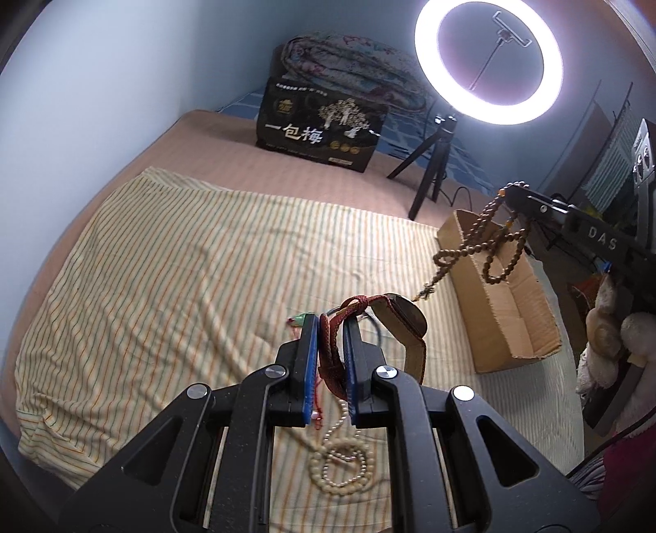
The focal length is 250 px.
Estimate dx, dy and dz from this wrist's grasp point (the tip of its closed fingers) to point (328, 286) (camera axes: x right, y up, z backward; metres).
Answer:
(0.000, 0.003, -0.165)

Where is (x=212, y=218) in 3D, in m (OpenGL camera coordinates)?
(-0.156, 0.055, -0.312)

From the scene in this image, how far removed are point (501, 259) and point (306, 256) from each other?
1.274ft

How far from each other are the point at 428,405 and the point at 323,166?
476mm

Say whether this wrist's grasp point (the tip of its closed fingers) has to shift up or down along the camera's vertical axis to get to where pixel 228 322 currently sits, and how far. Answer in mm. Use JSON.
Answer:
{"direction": "down", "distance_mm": 28}

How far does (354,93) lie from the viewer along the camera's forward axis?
97.0 centimetres

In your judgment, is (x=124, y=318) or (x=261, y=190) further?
(x=261, y=190)

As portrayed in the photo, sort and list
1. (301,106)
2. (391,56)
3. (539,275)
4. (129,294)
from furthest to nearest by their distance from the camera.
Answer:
(391,56), (539,275), (301,106), (129,294)

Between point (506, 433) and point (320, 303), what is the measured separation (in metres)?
0.244

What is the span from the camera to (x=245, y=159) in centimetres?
42.5

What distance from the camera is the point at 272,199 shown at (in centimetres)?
36.0

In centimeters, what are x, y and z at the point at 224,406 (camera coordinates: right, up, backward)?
(-3.0, -4.3, -6.1)

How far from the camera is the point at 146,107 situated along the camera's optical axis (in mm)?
328

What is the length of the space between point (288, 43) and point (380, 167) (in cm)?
79.4

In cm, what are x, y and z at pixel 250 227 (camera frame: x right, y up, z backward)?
(-10.3, 4.2, -32.0)

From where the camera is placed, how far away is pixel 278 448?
0.566 ft

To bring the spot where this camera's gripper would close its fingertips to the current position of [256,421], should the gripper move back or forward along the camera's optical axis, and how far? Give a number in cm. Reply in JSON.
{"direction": "back", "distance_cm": 7.9}

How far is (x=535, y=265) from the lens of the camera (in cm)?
48.1

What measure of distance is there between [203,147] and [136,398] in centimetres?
44.3

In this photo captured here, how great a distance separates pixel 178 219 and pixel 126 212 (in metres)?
0.090

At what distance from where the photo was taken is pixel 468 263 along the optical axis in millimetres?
311

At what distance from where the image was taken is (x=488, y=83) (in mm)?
277

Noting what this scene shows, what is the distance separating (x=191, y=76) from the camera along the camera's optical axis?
0.418 m

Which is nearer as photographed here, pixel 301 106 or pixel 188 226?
pixel 188 226

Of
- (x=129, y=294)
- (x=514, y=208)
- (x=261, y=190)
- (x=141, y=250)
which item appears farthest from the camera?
(x=261, y=190)

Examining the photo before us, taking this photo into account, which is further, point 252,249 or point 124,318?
point 252,249

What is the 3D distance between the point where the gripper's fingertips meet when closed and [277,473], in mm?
159
